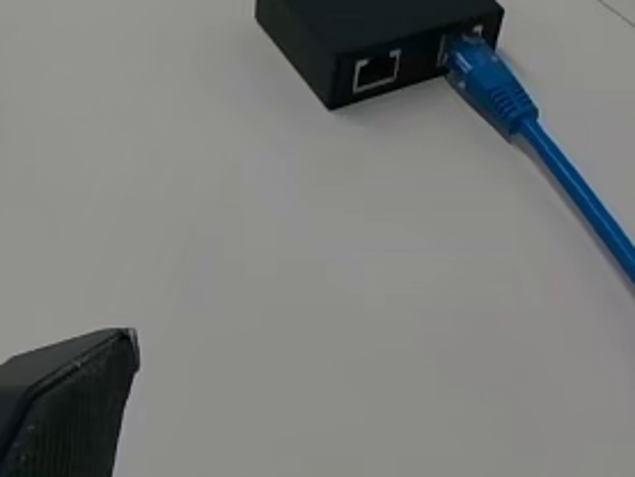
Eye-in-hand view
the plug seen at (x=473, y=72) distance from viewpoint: 245 mm
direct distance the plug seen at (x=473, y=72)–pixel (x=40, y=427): 192 mm
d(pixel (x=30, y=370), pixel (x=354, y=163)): 156 mm
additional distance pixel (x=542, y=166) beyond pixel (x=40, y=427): 164 mm
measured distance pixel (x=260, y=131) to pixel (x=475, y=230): 62 mm
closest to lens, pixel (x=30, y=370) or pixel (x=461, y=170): pixel (x=30, y=370)
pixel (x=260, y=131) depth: 238 mm
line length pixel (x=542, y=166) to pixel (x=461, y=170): 22 mm
